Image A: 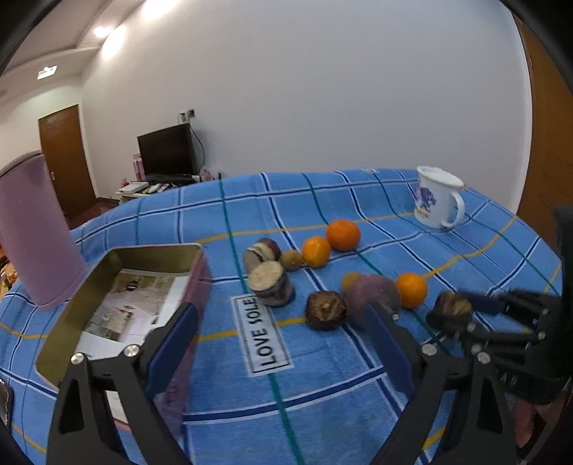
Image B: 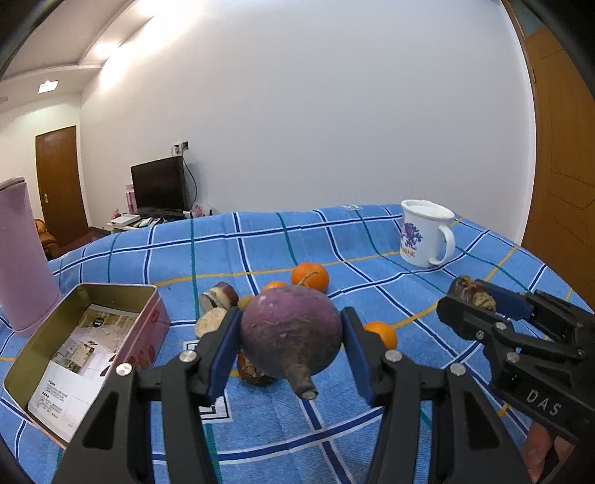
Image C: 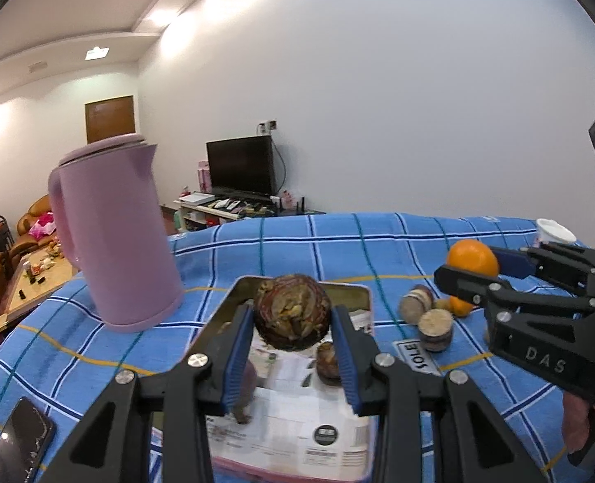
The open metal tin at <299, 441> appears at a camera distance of 145 mm.
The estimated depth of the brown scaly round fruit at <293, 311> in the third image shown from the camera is 110 mm.
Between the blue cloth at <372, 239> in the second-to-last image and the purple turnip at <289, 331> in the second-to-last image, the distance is 350 mm.
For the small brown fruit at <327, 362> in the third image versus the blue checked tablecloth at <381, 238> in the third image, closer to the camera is the small brown fruit.
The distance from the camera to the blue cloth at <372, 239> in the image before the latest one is 401 mm.
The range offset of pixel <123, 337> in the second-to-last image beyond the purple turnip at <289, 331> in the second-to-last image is 105 mm.
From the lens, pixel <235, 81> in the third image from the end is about 1189 mm away.
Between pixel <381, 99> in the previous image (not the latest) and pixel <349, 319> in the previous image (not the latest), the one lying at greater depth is pixel <381, 99> in the previous image (not the latest).
